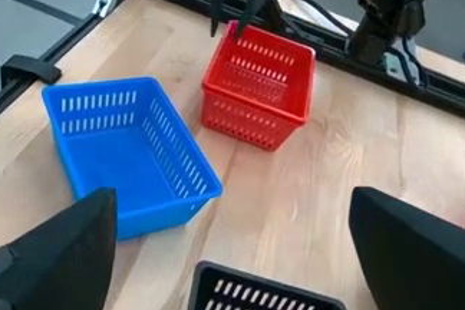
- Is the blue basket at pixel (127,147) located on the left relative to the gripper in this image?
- Yes
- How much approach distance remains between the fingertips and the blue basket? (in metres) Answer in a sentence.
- The forward offset of the blue basket from the gripper's fingertips along the approach axis is 0.326 m.
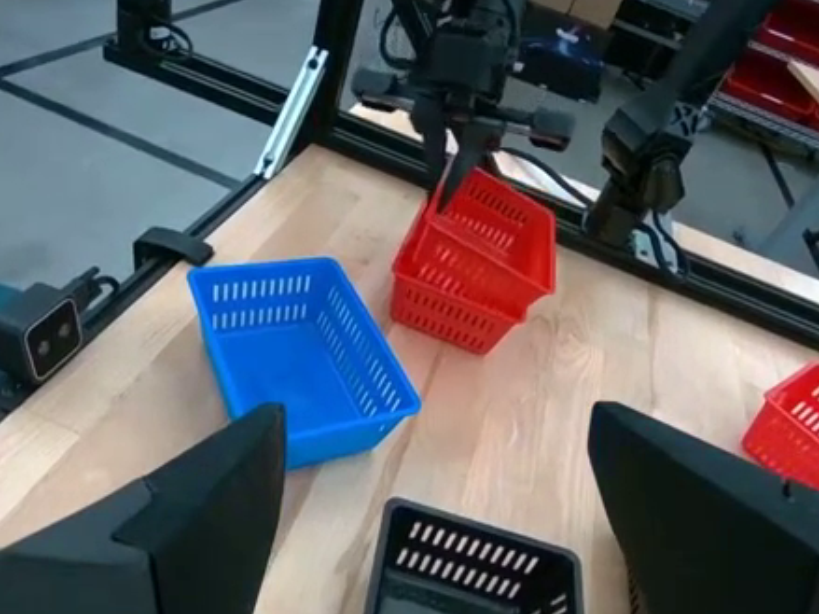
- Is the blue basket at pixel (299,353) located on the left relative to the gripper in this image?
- Yes
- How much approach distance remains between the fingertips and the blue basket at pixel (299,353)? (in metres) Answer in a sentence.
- The forward offset of the blue basket at pixel (299,353) from the gripper's fingertips along the approach axis is 0.323 m.
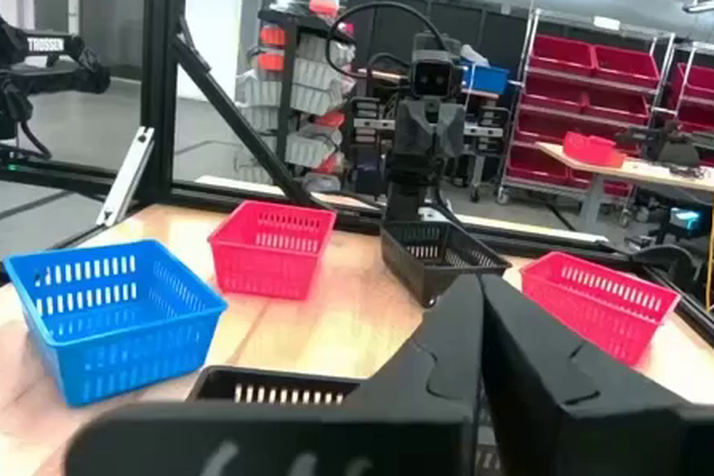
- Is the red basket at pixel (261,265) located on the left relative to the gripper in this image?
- Yes
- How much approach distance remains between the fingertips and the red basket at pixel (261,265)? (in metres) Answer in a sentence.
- The forward offset of the red basket at pixel (261,265) from the gripper's fingertips along the approach axis is 0.355 m.
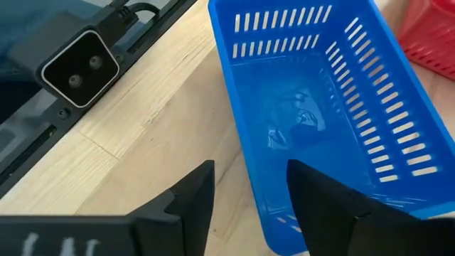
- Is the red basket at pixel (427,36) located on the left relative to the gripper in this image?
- No
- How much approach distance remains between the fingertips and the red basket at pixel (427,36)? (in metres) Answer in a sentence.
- The forward offset of the red basket at pixel (427,36) from the gripper's fingertips along the approach axis is 0.099 m.
